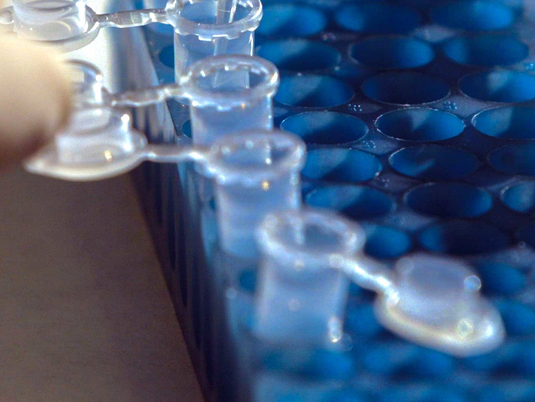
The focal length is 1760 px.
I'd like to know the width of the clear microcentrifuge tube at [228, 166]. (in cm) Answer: The clear microcentrifuge tube at [228, 166]: about 1.0 cm.
